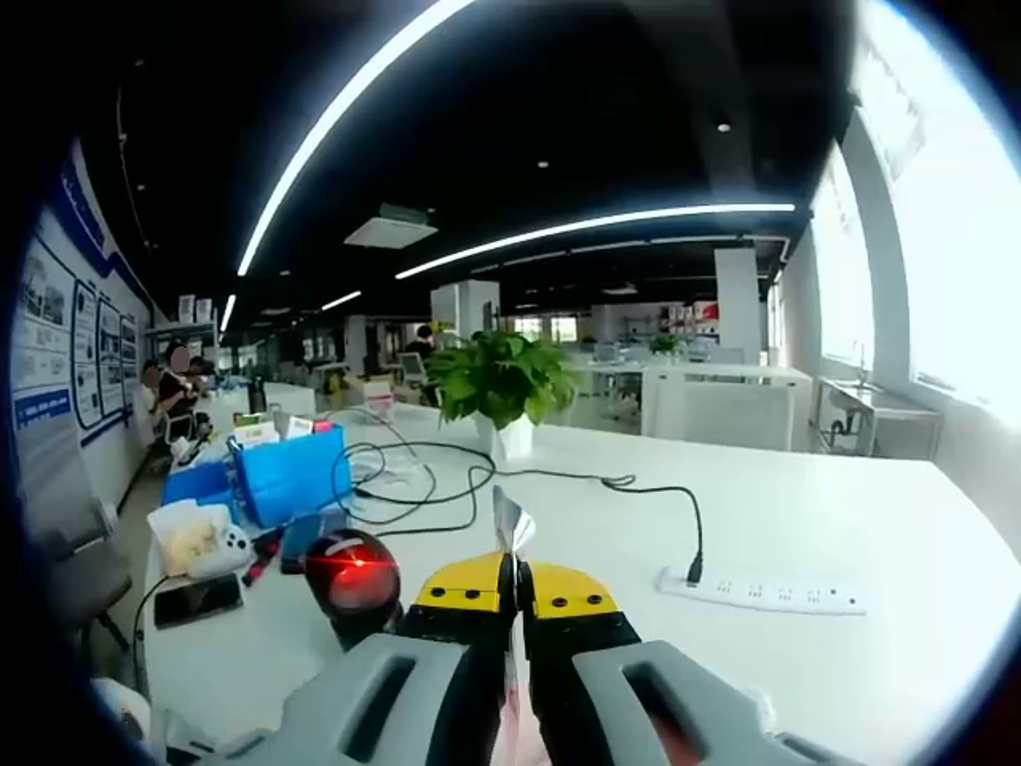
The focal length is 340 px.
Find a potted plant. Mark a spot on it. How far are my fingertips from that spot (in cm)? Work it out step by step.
Where the fingertips would meet: pixel (557, 530), depth ≈ 12.8 cm
Potted plant: pixel (504, 379), depth ≈ 72.4 cm
Forward = object depth − fingertip depth = 72.4 − 12.8 = 59.6 cm
Right of the fingertips ≈ -6.4 cm
Down from the fingertips ≈ -8.6 cm
Straight-line distance = √(forward² + right² + down²) = √(59.6² + (-6.4)² + (-8.6)²) = 60.6 cm
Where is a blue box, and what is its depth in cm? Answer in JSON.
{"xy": [284, 474], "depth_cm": 46.0}
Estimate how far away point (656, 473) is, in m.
0.682
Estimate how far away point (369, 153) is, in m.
2.110
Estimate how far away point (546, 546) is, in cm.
44.9
